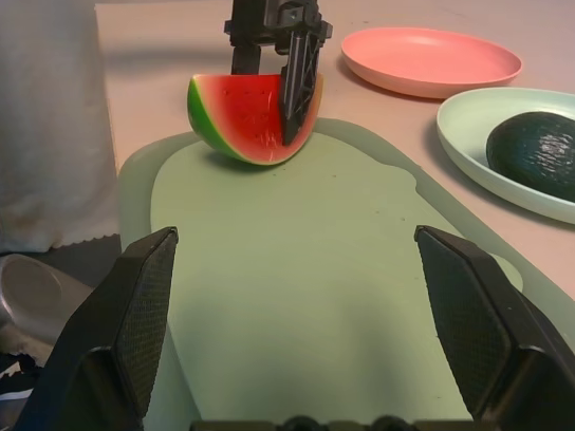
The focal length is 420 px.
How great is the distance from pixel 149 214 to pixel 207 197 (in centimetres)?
4.0

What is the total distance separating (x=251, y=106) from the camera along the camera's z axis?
0.909ft

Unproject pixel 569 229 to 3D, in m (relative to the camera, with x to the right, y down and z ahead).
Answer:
(0.176, 0.009, 0.269)

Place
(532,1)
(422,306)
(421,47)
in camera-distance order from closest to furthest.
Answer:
1. (422,306)
2. (421,47)
3. (532,1)

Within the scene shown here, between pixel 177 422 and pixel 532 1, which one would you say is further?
pixel 532 1

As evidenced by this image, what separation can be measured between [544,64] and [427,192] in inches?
12.23

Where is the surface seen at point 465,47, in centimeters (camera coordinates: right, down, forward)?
(20.0, -19.0, 47.8)

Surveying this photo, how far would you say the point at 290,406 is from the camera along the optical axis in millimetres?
173

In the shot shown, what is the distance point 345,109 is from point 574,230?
20.2cm

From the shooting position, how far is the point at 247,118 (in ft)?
0.907

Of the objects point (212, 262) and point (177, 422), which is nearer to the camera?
point (177, 422)

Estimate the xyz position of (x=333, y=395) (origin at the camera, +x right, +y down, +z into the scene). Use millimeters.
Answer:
(19, 77, 178)

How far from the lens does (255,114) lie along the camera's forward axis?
0.921 feet

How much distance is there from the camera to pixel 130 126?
0.343 m

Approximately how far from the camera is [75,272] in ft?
3.646

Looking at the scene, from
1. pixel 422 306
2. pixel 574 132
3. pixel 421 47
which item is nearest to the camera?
pixel 422 306

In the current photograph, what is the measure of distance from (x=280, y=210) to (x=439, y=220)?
100 mm

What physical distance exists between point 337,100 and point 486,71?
0.170 m

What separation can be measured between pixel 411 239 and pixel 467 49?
1.069 ft

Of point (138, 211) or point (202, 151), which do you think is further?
point (202, 151)

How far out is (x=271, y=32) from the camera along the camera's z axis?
303 mm

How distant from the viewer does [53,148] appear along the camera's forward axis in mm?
979

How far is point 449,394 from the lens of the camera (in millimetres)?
181
